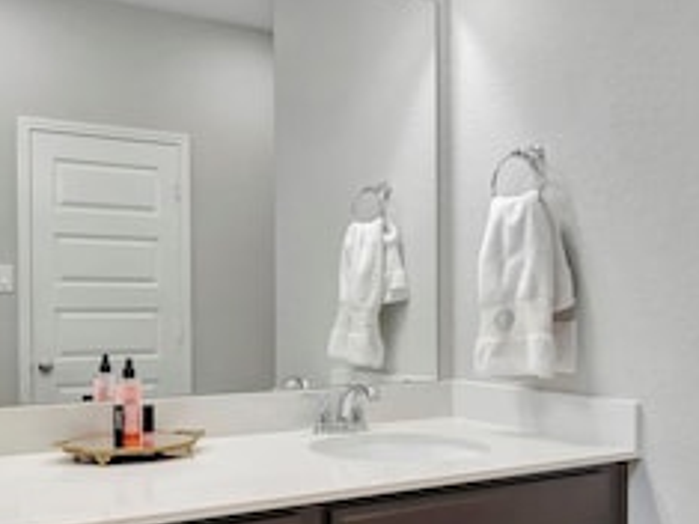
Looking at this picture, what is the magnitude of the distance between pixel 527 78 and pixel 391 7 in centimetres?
45

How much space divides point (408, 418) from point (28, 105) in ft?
4.23

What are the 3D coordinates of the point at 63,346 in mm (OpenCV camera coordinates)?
(-650, 193, 1762)

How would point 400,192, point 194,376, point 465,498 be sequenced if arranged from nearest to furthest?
1. point 465,498
2. point 194,376
3. point 400,192

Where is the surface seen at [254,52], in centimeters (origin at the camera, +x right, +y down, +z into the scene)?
(-25, -52, 209)

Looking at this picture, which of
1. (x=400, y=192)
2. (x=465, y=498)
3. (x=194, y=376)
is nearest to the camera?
(x=465, y=498)

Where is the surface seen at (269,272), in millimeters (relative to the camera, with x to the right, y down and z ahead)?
(-218, 31, 2097)

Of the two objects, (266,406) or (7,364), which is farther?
(266,406)

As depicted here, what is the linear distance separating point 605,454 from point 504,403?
1.27 ft

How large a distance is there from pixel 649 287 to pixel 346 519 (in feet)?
2.88

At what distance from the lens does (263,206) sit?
209 centimetres

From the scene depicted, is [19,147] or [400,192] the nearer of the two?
[19,147]

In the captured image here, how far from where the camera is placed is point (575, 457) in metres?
1.82

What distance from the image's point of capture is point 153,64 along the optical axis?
1.94 meters

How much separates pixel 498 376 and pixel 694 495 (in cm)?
52

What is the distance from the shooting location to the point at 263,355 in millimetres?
2069

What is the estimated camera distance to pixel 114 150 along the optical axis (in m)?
1.86

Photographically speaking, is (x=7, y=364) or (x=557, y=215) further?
(x=557, y=215)

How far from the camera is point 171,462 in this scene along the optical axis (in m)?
1.67

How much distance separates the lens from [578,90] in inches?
81.7

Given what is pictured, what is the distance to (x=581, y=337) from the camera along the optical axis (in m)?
2.03

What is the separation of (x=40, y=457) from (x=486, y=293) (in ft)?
3.67

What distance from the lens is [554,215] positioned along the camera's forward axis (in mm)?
2107
